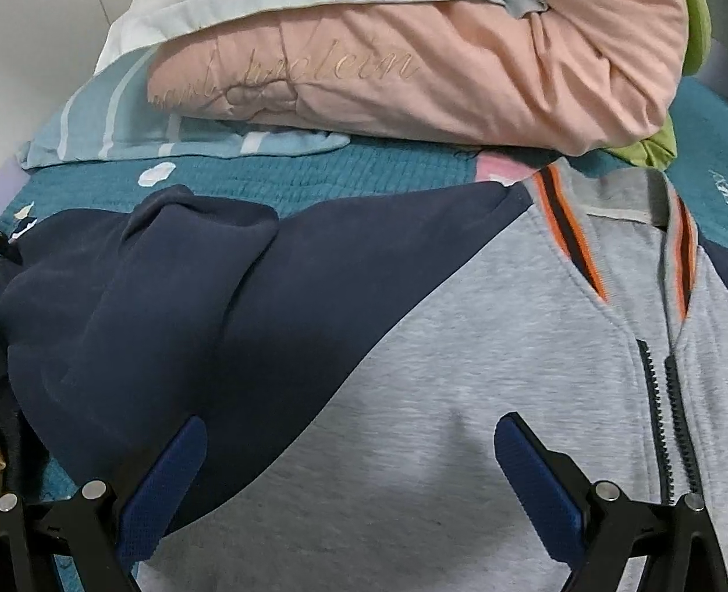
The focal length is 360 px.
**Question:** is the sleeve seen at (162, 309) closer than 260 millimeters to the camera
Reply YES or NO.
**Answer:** YES.

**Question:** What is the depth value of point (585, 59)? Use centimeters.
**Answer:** 15.5 centimeters.

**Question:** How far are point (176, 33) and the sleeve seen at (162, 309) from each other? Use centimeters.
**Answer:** 21.2 centimeters.

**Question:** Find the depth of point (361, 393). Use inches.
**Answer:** 5.8 inches.

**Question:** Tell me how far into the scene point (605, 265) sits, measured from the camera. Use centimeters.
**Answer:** 17.4 centimeters.

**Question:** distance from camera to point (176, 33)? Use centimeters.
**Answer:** 18.4 centimeters.

